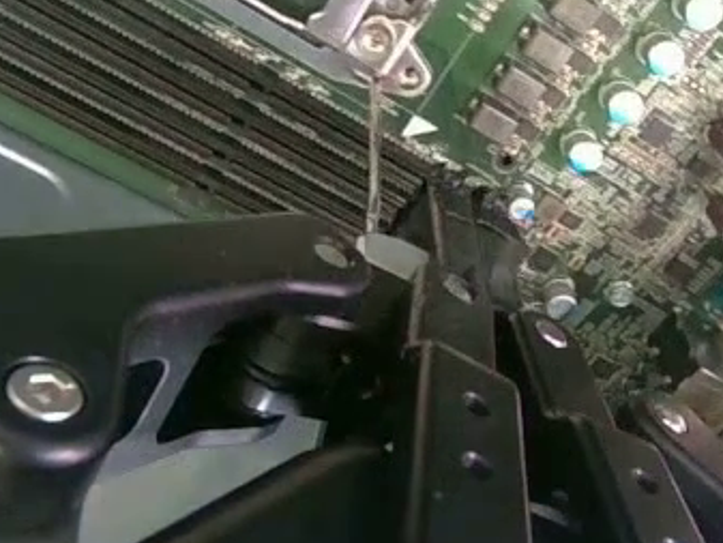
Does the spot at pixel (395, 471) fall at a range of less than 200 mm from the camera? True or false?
True

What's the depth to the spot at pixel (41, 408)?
Around 69 mm

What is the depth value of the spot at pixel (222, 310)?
Around 95 mm

